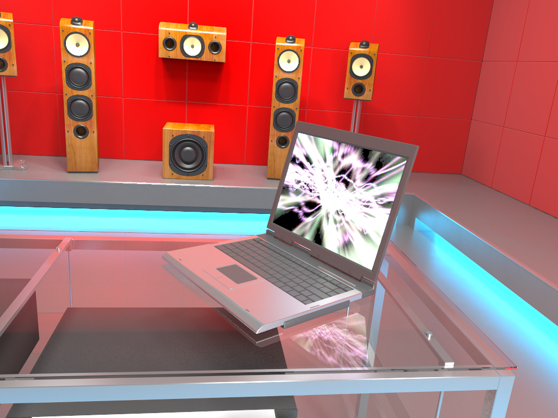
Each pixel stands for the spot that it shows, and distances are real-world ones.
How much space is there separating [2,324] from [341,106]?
3670 mm

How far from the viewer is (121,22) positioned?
370cm

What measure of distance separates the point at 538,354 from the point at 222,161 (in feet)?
9.17

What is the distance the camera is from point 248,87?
3.97m

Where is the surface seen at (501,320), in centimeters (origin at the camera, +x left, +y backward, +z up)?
(-107, -231, -54)

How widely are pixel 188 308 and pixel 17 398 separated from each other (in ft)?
0.91

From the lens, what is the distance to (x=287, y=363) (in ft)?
2.25

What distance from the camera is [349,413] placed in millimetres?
906

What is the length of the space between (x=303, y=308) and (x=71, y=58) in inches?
119

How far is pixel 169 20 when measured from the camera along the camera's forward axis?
12.3 ft

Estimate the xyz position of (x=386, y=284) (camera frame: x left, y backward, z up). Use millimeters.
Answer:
(-215, -969, -151)

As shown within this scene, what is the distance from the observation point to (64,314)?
770mm

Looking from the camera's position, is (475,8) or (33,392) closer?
(33,392)

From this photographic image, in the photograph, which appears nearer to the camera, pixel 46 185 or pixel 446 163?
pixel 46 185

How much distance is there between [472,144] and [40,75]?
3626mm

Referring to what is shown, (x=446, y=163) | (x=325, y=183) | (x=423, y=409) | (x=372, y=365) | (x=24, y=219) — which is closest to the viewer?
(x=372, y=365)

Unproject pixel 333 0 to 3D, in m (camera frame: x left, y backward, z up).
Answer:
(-0.43, -3.86, 1.66)

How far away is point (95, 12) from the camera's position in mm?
3652

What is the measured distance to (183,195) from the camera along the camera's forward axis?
11.0 ft

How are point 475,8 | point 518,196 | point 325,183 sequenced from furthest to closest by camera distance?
point 475,8 → point 518,196 → point 325,183

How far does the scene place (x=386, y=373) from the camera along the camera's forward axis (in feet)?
2.32

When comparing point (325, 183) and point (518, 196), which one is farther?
point (518, 196)

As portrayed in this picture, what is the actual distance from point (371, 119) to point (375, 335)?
3605 mm
